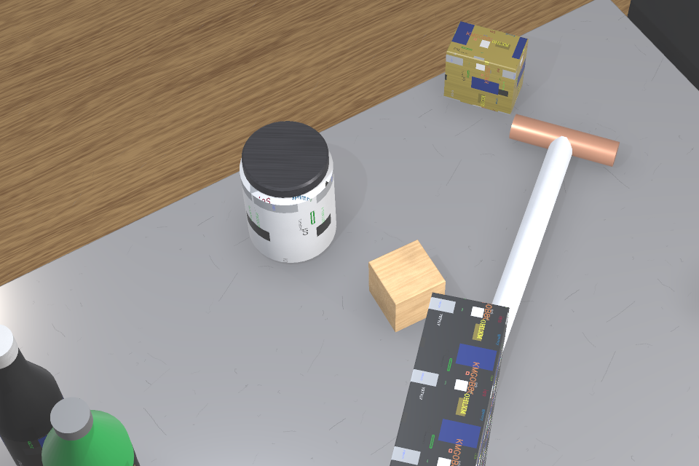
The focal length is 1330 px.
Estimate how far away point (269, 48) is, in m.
2.43
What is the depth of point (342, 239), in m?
1.33
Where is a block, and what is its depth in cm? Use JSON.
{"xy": [405, 284], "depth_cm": 123.4}
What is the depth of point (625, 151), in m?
1.38
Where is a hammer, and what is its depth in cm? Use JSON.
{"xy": [544, 197], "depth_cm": 131.8}
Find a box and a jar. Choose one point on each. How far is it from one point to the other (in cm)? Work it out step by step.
Box: pixel (485, 68), depth ≈ 136.1 cm
Jar: pixel (288, 191), depth ≈ 121.1 cm
Difference in the image plane ≈ 23.5 cm
Depth difference = 136.1 − 121.1 = 15.0 cm
Distance = √(difference in the image plane² + depth difference²) = √(23.5² + 15.0²) = 27.9 cm
